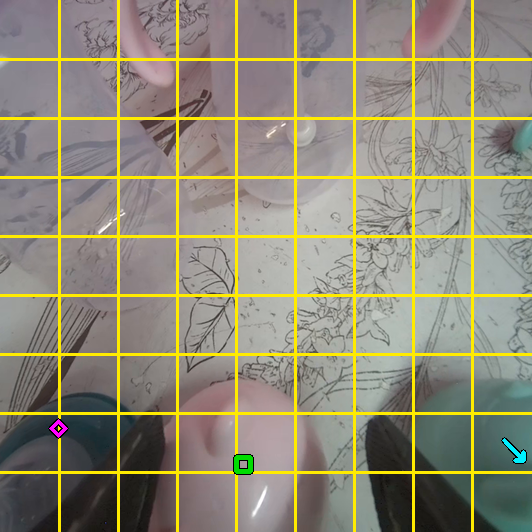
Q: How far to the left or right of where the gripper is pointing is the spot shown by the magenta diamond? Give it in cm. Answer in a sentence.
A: My estimate is 8.3 cm to the left.
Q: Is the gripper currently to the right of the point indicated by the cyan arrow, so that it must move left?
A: No
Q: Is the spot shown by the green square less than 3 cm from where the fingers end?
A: Yes
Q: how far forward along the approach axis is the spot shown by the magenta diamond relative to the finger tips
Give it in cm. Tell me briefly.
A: Looks like 1.6 cm.
